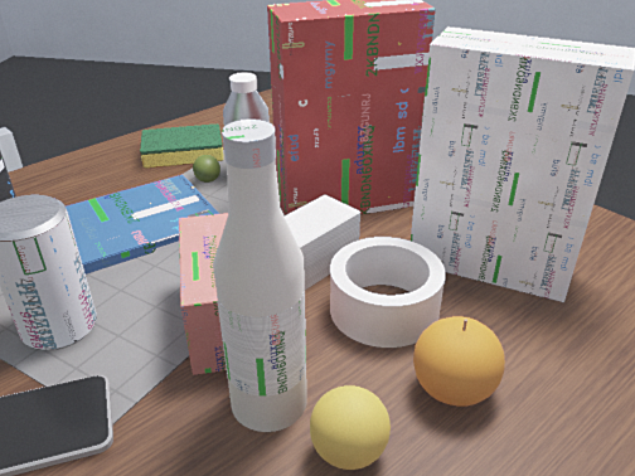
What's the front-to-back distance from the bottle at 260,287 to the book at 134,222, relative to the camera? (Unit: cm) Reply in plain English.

The book at 134,222 sits 29.5 cm further back.

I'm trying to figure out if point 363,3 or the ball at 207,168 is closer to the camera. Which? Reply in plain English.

Point 363,3, it seems.

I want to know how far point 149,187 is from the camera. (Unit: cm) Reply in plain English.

Roughly 74.0 cm.

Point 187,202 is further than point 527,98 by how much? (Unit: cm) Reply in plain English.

Approximately 21.2 cm.

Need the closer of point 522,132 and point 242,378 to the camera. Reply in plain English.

Point 242,378 is closer.

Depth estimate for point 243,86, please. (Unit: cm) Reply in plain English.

70.5 cm.

